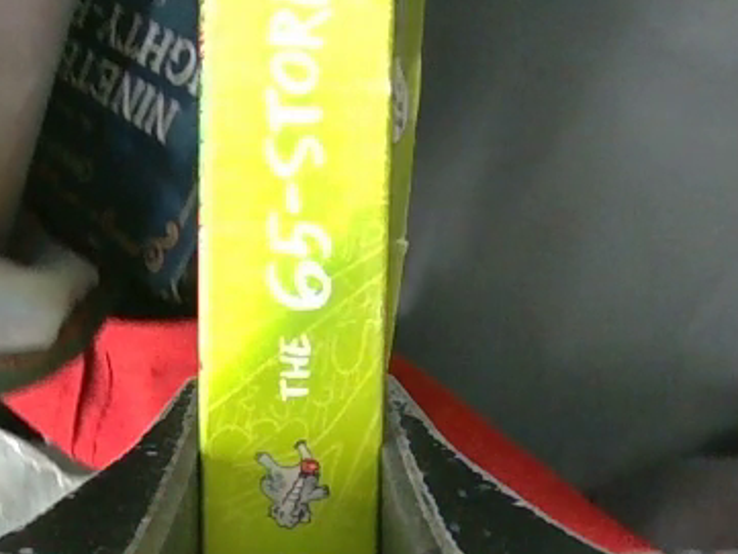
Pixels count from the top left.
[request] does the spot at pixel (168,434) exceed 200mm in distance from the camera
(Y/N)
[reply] N
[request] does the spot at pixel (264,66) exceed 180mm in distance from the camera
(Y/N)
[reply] N
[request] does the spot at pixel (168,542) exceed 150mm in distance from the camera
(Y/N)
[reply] N
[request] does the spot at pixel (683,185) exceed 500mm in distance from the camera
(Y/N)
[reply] N
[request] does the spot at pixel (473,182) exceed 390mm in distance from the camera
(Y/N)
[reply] N
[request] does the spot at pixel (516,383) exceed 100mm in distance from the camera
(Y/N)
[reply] Y
